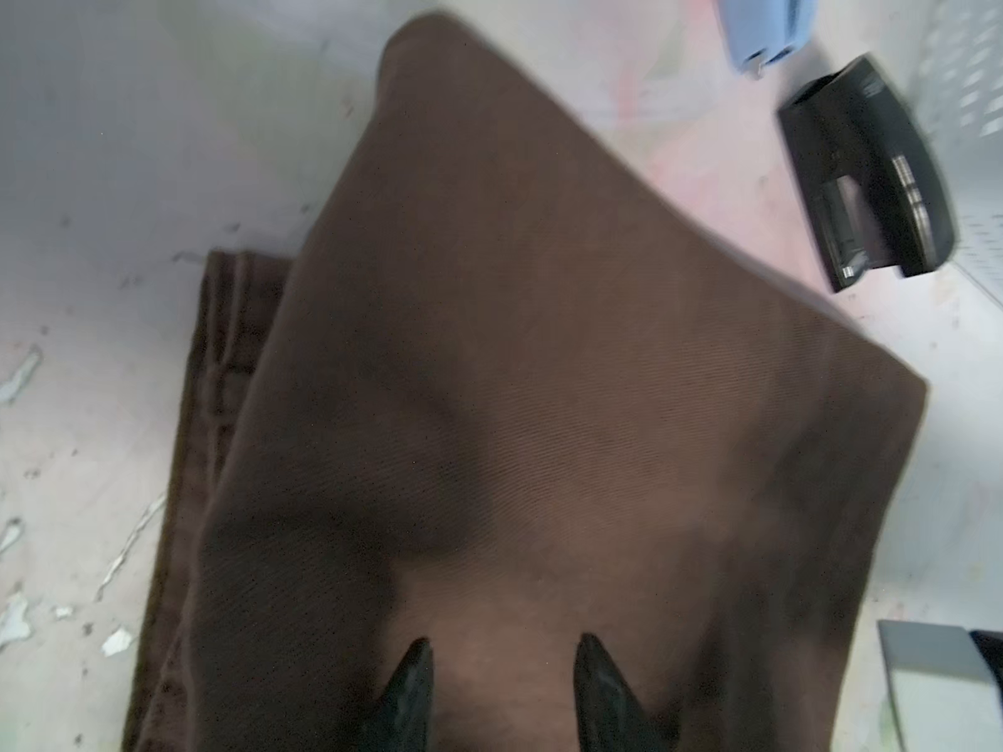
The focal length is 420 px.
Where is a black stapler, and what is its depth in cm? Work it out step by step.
Pixel: (858, 150)
Opposite edges: (831, 75), (898, 266)
Apparent size = √((898 − 831)² + (266 − 75)²) = 202 px
Real size ≈ 9.1 cm
Depth = focal length × real size / apparent size = 420 × 9.1 / 202 = 18.9 cm
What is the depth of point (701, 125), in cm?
18.9
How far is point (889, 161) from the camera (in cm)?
18.7
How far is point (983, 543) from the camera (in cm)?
40.7
